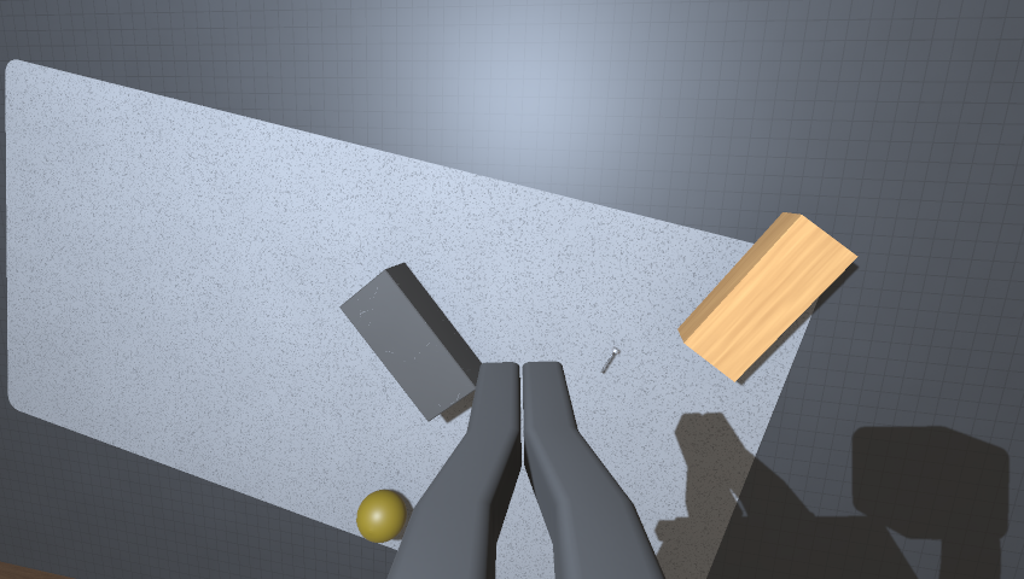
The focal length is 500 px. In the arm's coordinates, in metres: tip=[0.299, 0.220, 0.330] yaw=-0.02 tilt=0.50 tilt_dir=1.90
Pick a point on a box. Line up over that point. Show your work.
Box: at (414, 340)
Spot straight below the gripper: (582, 254)
Offset right in the image: about -0.122 m
Offset up in the image: about -0.060 m
Image right, in the arm's axes = (cos(yaw), sin(yaw)) = (cos(-0.02), sin(-0.02)) = (1.000, -0.020)
Image up, in the arm's axes = (-sin(yaw), cos(yaw)) = (0.020, 1.000)
Move = offset right * image right + offset up * image up = -0.122 * (1.000, -0.020) + (-0.060) * (0.020, 1.000) = (-0.123, -0.058) m
Target = tip + move = (0.299, 0.220) + (-0.123, -0.058) = (0.176, 0.162) m
Length of the move = sqrt((-0.123)^2 + (-0.058)^2) = 0.136 m
Lined up to begin with (within 0.02 m)? 0.136 >= 0.02, so no
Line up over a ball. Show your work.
Ball: at (382, 515)
Spot straight below the gripper: (582, 254)
Offset right in the image: about -0.160 m
Offset up in the image: about -0.213 m
Image right, in the arm's axes = (cos(yaw), sin(yaw)) = (cos(-0.02), sin(-0.02)) = (1.000, -0.020)
Image up, in the arm's axes = (-sin(yaw), cos(yaw)) = (0.020, 1.000)
Move = offset right * image right + offset up * image up = -0.160 * (1.000, -0.020) + (-0.213) * (0.020, 1.000) = (-0.164, -0.210) m
Target = tip + move = (0.299, 0.220) + (-0.164, -0.210) = (0.135, 0.010) m
Length of the move = sqrt((-0.164)^2 + (-0.210)^2) = 0.266 m
Lined up to begin with (within 0.02 m)? 0.266 >= 0.02, so no
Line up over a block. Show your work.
Block: at (764, 293)
Spot straight below the gripper: (582, 254)
Offset right in the image: about 0.118 m
Offset up in the image: about -0.021 m
Image right, in the arm's axes = (cos(yaw), sin(yaw)) = (cos(-0.02), sin(-0.02)) = (1.000, -0.020)
Image up, in the arm's axes = (-sin(yaw), cos(yaw)) = (0.020, 1.000)
Move = offset right * image right + offset up * image up = 0.118 * (1.000, -0.020) + (-0.021) * (0.020, 1.000) = (0.118, -0.023) m
Target = tip + move = (0.299, 0.220) + (0.118, -0.023) = (0.417, 0.197) m
Length of the move = sqrt(0.118^2 + (-0.023)^2) = 0.120 m
Lined up to begin with (within 0.02 m)? 0.120 >= 0.02, so no
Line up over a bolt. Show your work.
Bolt: at (610, 358)
Spot straight below the gripper: (582, 254)
Offset right in the image: about 0.022 m
Offset up in the image: about -0.080 m
Image right, in the arm's axes = (cos(yaw), sin(yaw)) = (cos(-0.02), sin(-0.02)) = (1.000, -0.020)
Image up, in the arm's axes = (-sin(yaw), cos(yaw)) = (0.020, 1.000)
Move = offset right * image right + offset up * image up = 0.022 * (1.000, -0.020) + (-0.080) * (0.020, 1.000) = (0.020, -0.080) m
Target = tip + move = (0.299, 0.220) + (0.020, -0.080) = (0.319, 0.140) m
Length of the move = sqrt(0.020^2 + (-0.080)^2) = 0.082 m
Lined up to begin with (within 0.02 m)? 0.082 >= 0.02, so no
